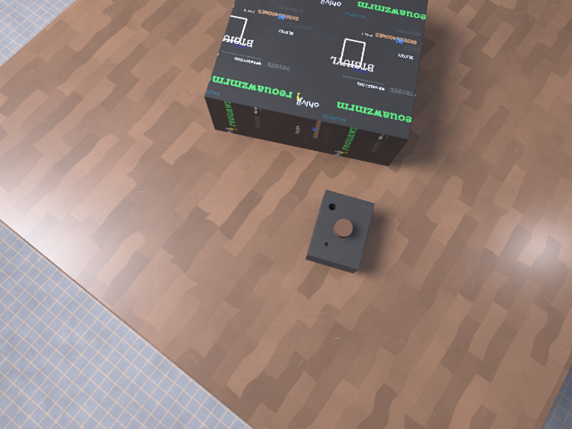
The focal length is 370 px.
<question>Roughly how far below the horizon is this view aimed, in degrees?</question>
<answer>74°.</answer>
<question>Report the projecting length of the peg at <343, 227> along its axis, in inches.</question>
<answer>0.4 inches.</answer>
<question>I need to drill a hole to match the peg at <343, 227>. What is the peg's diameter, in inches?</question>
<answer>0.8 inches.</answer>
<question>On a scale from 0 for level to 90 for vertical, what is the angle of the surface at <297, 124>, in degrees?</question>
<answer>90°.</answer>
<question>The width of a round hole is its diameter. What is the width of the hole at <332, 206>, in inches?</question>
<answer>0.4 inches.</answer>
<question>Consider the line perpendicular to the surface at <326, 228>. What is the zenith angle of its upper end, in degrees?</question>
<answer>0°.</answer>
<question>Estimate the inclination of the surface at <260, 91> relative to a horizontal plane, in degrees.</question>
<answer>0°.</answer>
